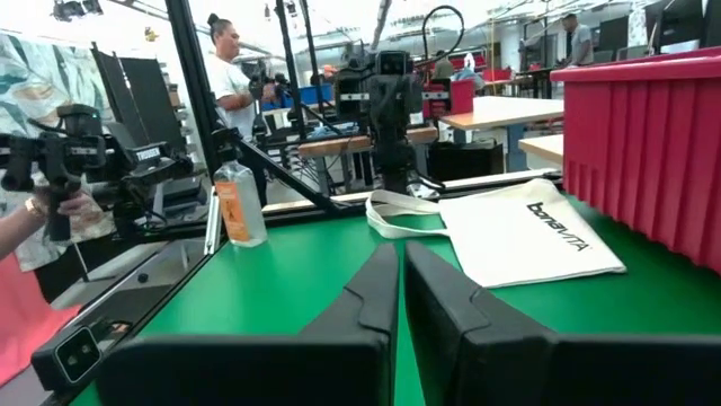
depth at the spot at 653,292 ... 38 cm
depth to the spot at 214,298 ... 51 cm
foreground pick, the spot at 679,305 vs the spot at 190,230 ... the spot at 679,305
